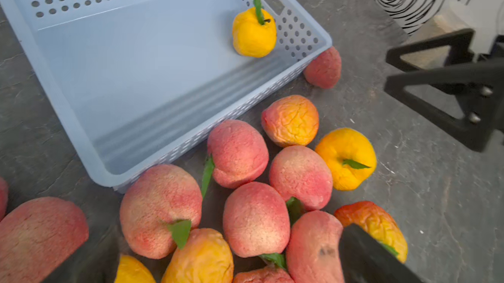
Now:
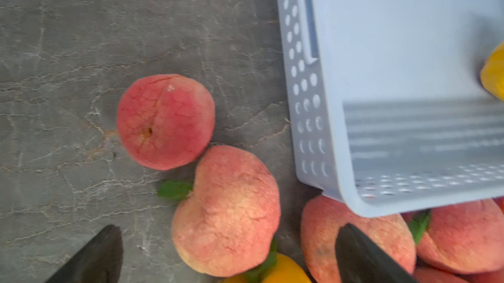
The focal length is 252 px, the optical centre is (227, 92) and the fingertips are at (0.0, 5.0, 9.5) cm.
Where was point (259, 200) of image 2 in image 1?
[45, 225]
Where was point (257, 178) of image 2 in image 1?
[45, 210]
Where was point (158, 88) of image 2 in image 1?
out of view
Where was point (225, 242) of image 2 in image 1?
[20, 275]
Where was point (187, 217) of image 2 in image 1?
out of view
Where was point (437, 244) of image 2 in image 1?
[222, 171]
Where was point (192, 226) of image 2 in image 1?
out of view
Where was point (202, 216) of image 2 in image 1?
out of view
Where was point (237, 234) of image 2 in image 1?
[29, 262]
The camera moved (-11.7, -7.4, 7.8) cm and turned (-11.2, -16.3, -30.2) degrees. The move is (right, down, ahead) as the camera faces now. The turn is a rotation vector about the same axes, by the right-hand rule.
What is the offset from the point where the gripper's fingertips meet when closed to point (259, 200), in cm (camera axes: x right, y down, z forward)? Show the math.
In image 1: (45, 225)
Lens distortion: small
With the camera's turn undone = (45, 225) rotated by (11.2, 16.3, 30.2) degrees = (119, 84)
Shift in x = 119 − 259 = -140 px
Pixels from centre = 119 − 227 = -108 px
Depth = (focal length × move right − pixels from centre × move ahead) / shift = (252 × (-11.7) − (-108) × 7.8) / (-140) = (-2948.4 − (-842.4)) / (-140) = -2106 / (-140) = 15.0 cm
Right of the camera ≈ 1.9 cm
Down from the camera ≈ 6.1 cm
Offset = (right, down, depth) − fingertips = (1.9, 6.1, 15.0) − (0.0, 5.0, 9.5) = (1.9, 1.1, 5.5) cm
Between the fingers? no
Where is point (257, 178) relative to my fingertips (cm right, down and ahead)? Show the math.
In image 1: (45, 210)
Lens distortion: small
With the camera's turn undone = (45, 210) rotated by (11.2, 16.3, 30.2) degrees = (124, 74)
Shift in x = 124 − 257 = -133 px
Pixels from centre = 124 − 227 = -103 px
Depth = (focal length × move right − pixels from centre × move ahead) / shift = (252 × (-11.7) − (-103) × 7.8) / (-133) = (-2948.4 − (-803.4)) / (-133) = -2145 / (-133) = 16.1 cm
Right of the camera ≈ 1.9 cm
Down from the camera ≈ 5.2 cm
Offset = (right, down, depth) − fingertips = (1.9, 5.2, 16.1) − (0.0, 5.0, 9.5) = (1.9, 0.2, 6.6) cm
Between the fingers? no
